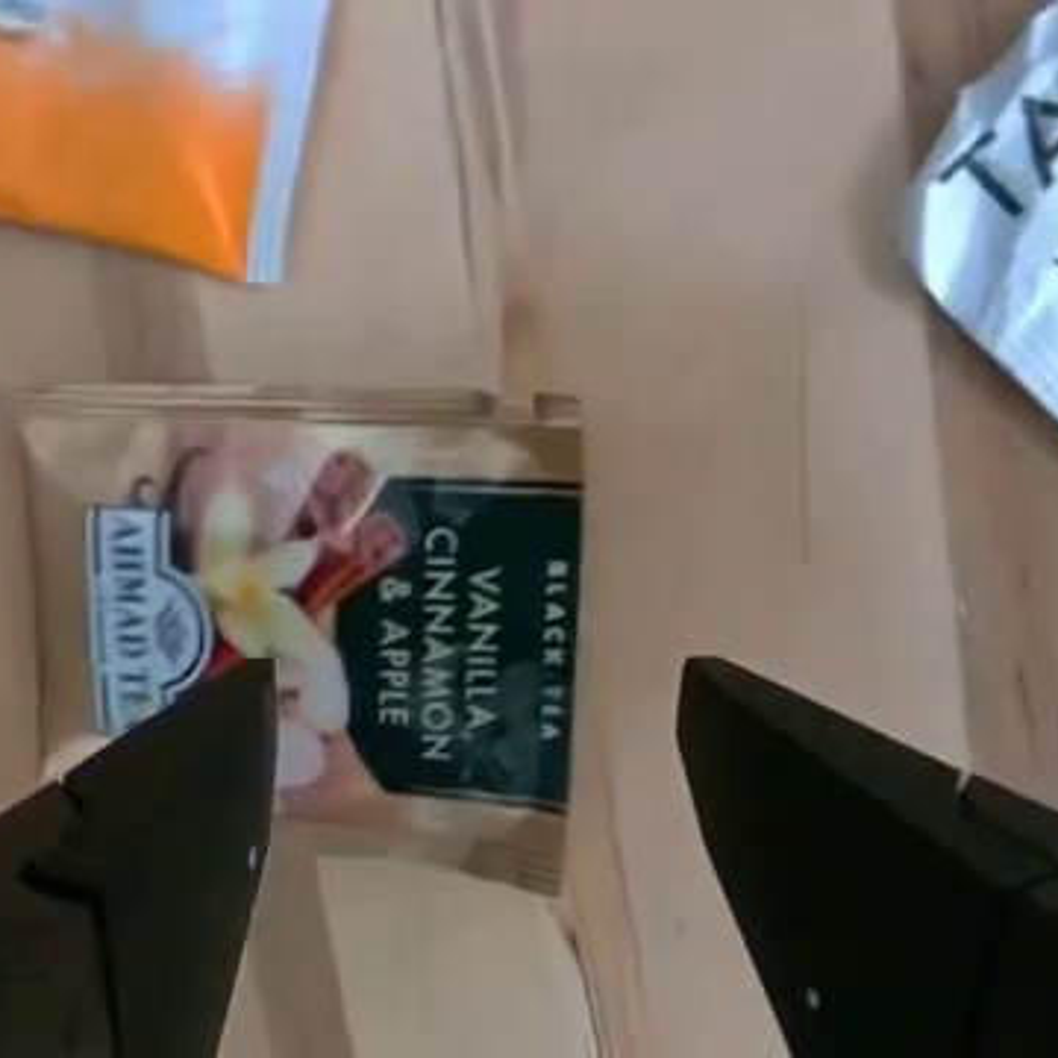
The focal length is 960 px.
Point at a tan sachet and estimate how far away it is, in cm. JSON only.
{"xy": [318, 530], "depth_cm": 12.5}
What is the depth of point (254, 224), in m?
0.121
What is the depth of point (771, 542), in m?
0.116
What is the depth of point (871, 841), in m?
0.071
